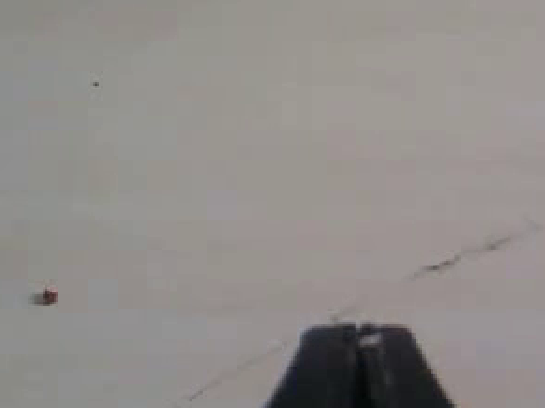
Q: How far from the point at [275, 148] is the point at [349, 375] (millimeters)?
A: 365
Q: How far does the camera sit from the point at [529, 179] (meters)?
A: 0.419
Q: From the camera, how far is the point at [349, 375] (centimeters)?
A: 10.1
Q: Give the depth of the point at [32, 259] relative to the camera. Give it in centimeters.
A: 41.6
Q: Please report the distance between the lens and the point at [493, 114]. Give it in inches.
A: 18.3
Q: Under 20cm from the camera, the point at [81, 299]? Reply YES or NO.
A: NO
